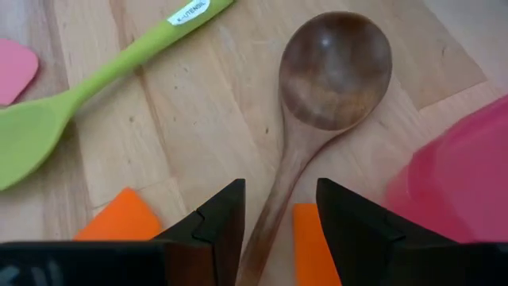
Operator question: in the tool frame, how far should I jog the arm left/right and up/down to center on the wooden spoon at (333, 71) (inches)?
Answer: Right 1.2 in, up 1.7 in
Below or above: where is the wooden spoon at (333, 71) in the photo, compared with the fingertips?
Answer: Above
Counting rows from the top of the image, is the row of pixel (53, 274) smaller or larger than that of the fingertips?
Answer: Larger
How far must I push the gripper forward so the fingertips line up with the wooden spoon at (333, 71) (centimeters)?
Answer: 4.8 cm
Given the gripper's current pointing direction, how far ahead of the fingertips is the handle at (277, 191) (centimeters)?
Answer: 2.2 cm
